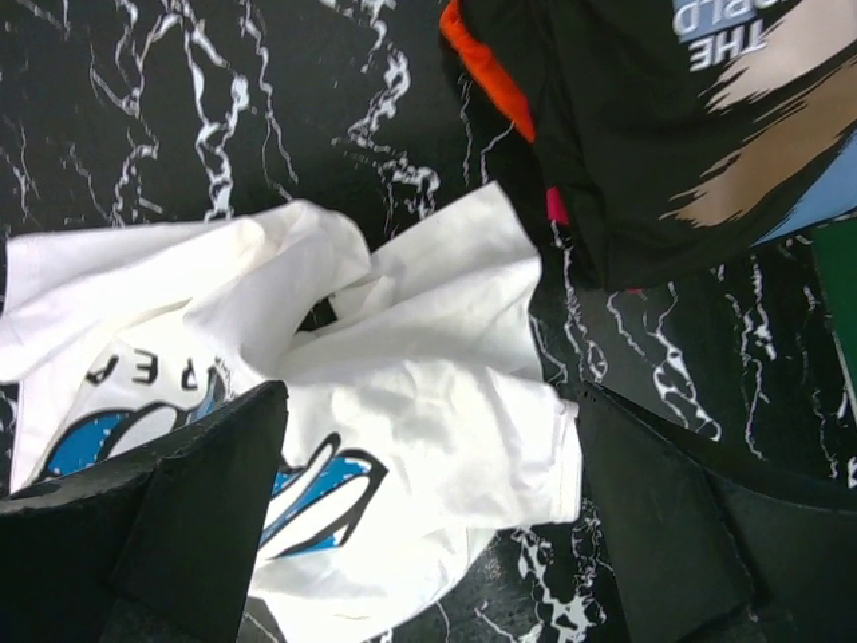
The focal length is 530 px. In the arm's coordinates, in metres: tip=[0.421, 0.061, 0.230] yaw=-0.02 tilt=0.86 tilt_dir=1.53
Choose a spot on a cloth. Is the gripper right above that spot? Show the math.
Cloth: pixel (430, 441)
Spot straight below the gripper: (425, 356)
Offset right in the picture ≈ 0.003 m
Offset up in the picture ≈ -0.052 m
Picture right, in the arm's axes = (cos(yaw), sin(yaw)) = (cos(-0.02), sin(-0.02)) = (1.000, -0.020)
Picture up, in the arm's axes = (-sin(yaw), cos(yaw)) = (0.020, 1.000)
Move = offset right × picture right + offset up × picture up = 0.003 × (1.000, -0.020) + (-0.052) × (0.020, 1.000) = (0.002, -0.052) m
Target = tip + move = (0.421, 0.061) + (0.002, -0.052) = (0.423, 0.009) m
Distance to move = √(0.002² + (-0.052)²) = 0.052 m
Lined up (within 0.02 m)? 0.052 ≥ 0.02, so no
